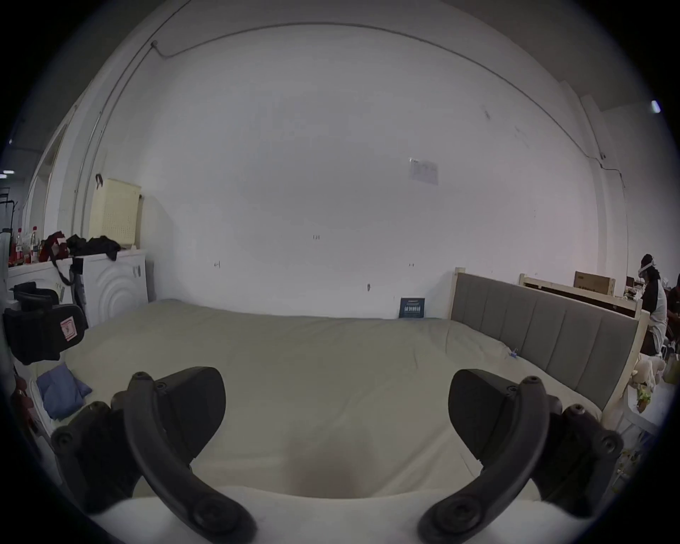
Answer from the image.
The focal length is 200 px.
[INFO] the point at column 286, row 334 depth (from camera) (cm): 87.8
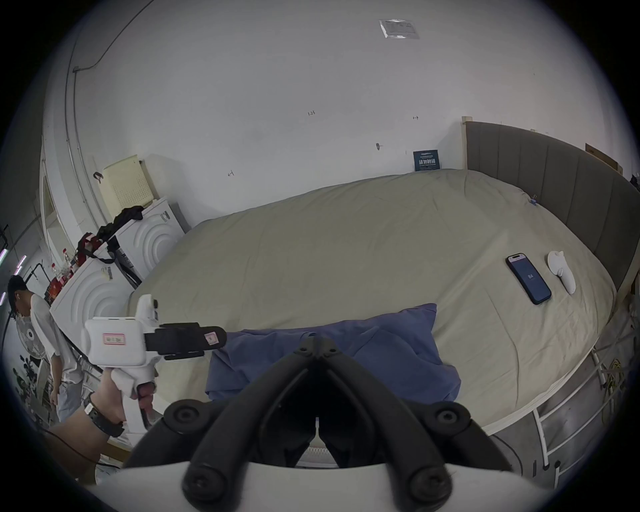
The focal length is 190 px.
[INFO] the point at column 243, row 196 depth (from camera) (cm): 124.0
